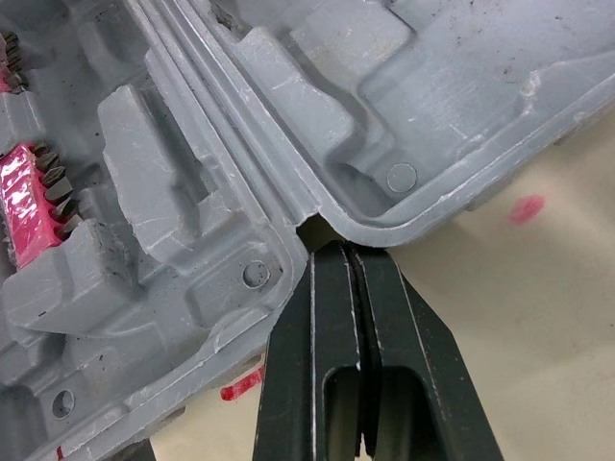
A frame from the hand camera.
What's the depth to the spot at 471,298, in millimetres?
It's about 88 mm away.
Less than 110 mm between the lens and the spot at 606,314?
yes
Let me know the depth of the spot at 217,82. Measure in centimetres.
Depth: 11.4 cm.
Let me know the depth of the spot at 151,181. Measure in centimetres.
Close to 11.6 cm.
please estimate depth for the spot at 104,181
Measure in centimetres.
13.3 cm or so.
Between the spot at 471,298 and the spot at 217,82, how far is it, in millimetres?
Straight line: 93 mm.
